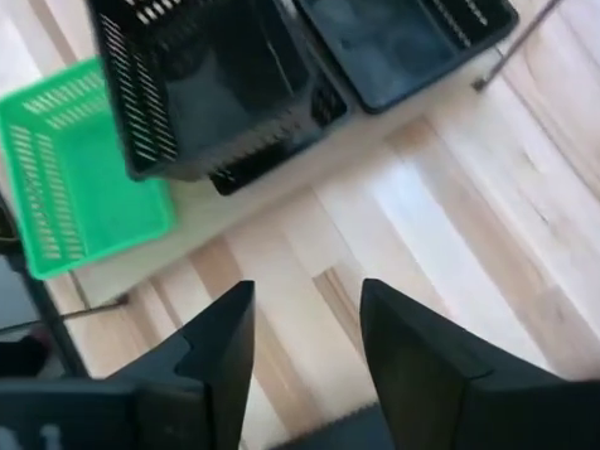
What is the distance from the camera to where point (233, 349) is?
0.07m

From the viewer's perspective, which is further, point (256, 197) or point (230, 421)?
point (256, 197)

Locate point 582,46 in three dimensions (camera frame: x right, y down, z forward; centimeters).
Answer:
(26.7, -16.9, 41.0)

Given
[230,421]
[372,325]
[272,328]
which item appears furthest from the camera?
[272,328]

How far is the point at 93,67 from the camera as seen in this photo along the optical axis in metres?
0.31

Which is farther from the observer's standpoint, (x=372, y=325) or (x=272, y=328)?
(x=272, y=328)

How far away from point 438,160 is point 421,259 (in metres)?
0.09

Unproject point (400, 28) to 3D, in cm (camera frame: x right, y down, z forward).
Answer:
(8.7, -17.3, 36.9)

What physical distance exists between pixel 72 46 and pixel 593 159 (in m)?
0.53

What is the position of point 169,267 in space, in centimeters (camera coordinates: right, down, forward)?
(-13.0, 4.3, 39.8)

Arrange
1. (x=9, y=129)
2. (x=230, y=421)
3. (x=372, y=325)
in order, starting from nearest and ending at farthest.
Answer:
(x=230, y=421) < (x=372, y=325) < (x=9, y=129)

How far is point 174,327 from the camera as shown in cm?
39.2

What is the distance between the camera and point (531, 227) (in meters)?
0.38

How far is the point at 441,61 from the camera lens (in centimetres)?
35.6

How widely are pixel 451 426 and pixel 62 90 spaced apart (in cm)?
36.5

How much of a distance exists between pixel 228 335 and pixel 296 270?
1.054 feet

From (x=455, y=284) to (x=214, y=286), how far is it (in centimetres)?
22.3

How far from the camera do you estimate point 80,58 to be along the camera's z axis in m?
0.42

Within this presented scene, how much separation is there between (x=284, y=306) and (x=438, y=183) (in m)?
0.18

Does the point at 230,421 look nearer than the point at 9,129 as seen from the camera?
Yes

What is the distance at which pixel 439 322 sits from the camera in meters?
0.08

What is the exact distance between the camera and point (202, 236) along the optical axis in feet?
1.20

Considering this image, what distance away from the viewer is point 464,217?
0.39 meters
